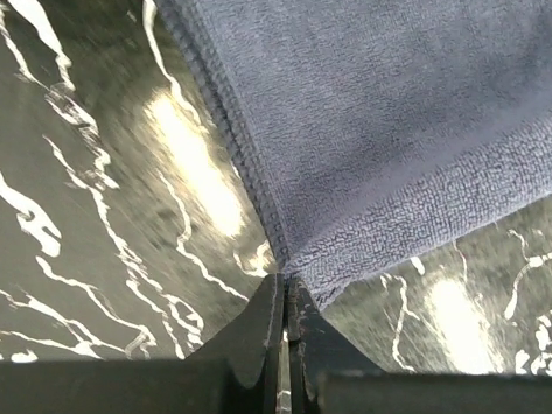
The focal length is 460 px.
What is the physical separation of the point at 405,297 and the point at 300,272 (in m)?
0.12

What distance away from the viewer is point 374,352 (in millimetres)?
264

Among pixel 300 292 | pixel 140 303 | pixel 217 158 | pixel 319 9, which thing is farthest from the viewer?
pixel 140 303

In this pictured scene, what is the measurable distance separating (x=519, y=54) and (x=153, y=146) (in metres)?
0.16

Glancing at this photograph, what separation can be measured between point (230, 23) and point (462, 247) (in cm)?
16.1

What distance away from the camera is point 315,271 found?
0.15 metres

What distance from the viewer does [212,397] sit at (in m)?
0.04

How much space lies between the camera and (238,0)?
18.0cm

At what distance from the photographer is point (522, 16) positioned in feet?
0.62

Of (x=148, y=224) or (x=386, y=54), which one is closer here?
(x=386, y=54)

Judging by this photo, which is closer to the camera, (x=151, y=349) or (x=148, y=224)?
(x=148, y=224)

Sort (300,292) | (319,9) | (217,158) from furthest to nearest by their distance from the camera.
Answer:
(217,158) → (319,9) → (300,292)

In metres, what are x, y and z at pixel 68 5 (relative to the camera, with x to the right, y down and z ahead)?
(-0.080, -0.077, 0.181)

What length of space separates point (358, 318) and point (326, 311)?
2.0cm

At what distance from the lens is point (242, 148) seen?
0.19 metres

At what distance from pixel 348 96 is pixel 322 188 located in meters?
0.04

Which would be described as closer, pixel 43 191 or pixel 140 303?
pixel 43 191

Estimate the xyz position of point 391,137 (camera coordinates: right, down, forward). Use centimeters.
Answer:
(5.0, -3.0, 19.6)

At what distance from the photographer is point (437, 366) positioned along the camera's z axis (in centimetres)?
27.3

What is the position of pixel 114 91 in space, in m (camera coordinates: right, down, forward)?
(-0.067, -0.048, 0.195)

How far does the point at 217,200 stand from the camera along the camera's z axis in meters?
0.22

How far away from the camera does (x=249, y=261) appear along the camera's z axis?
23.3 centimetres

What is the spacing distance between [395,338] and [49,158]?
204 mm
